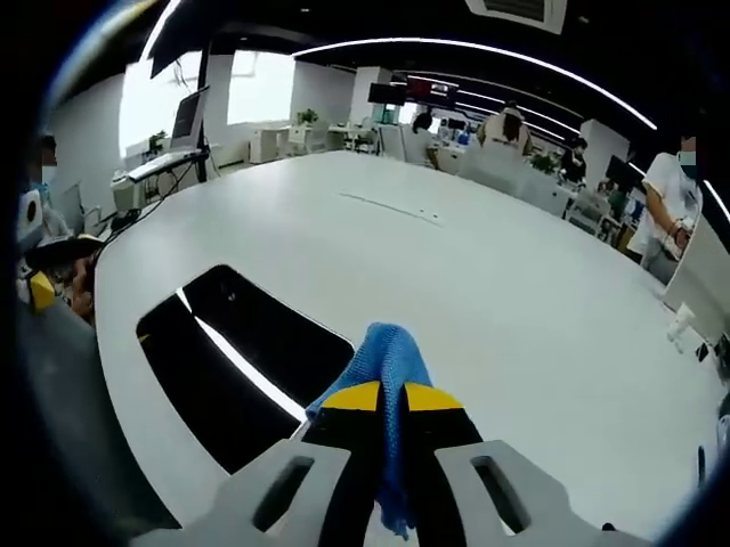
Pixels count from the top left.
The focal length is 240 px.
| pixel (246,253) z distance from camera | 313 mm. |
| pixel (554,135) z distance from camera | 3778 mm. |
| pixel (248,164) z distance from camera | 3893 mm. |
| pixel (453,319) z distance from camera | 257 mm. |
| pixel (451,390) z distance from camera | 185 mm. |
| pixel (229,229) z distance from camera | 366 mm. |
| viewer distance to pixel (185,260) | 280 mm. |
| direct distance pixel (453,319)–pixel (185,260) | 387 mm. |
